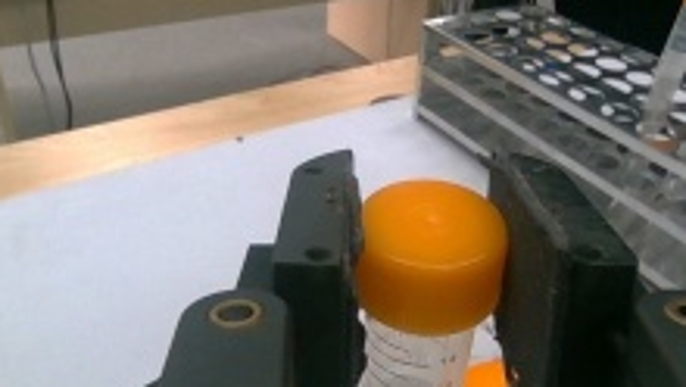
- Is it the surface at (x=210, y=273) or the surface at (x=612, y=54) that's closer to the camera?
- the surface at (x=210, y=273)
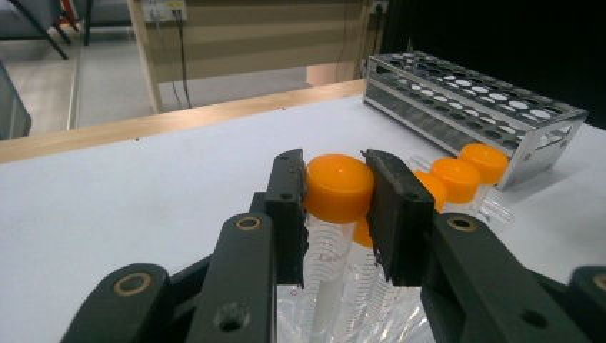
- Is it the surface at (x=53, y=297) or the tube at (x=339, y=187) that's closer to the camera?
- the tube at (x=339, y=187)
